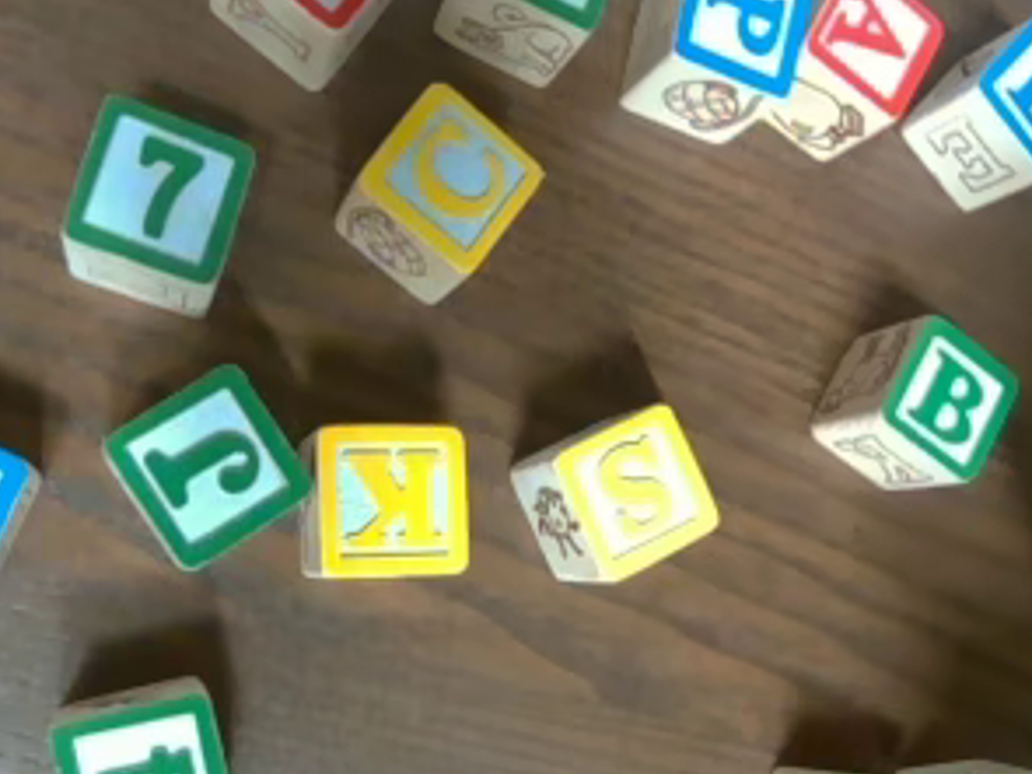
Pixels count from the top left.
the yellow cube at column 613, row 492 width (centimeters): 3.9
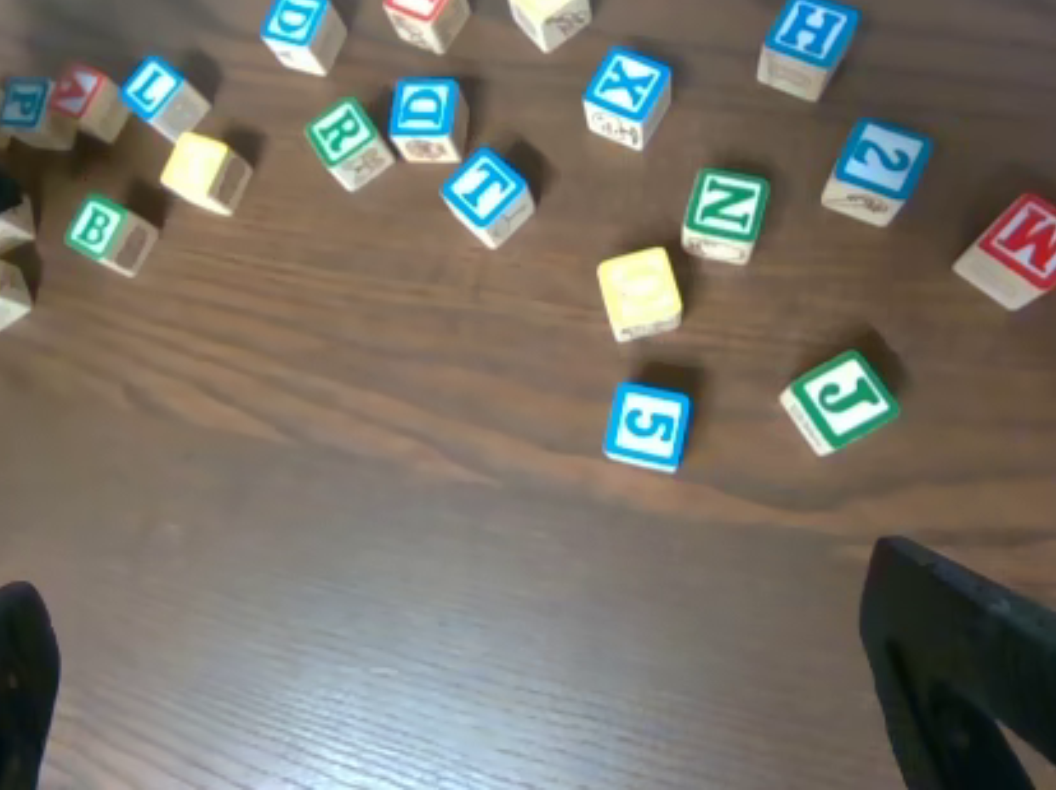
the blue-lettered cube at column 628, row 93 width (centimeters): 3.6
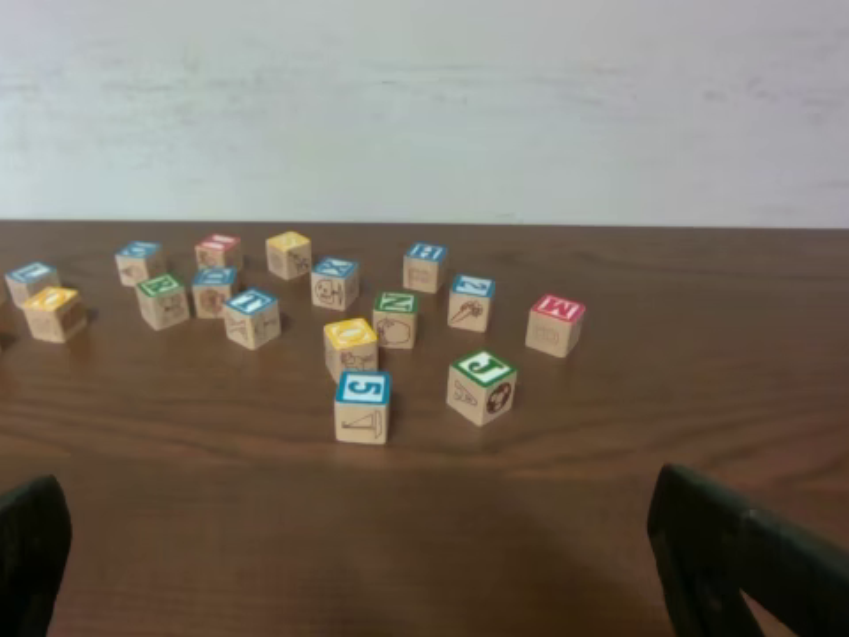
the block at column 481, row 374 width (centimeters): 4.7
